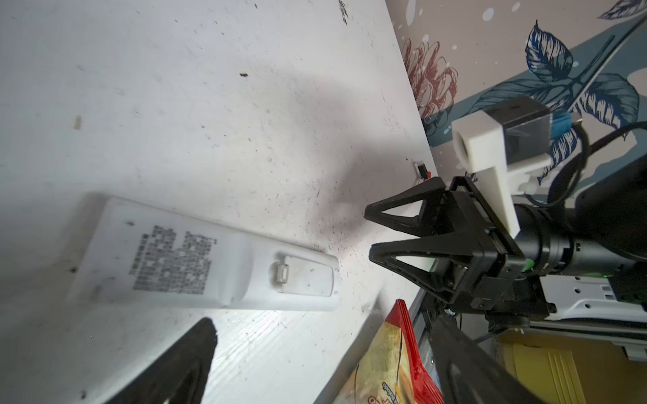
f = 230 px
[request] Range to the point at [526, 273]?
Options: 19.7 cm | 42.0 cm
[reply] 19.7 cm
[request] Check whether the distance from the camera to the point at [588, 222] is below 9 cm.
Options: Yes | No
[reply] No
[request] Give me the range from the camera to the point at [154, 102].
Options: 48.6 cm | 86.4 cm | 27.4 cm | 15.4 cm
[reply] 15.4 cm
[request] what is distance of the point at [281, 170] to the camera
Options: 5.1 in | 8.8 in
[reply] 8.8 in
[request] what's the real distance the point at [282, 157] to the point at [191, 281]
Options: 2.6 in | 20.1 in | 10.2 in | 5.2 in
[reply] 5.2 in
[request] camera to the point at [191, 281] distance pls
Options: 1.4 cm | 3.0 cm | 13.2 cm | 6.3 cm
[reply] 13.2 cm
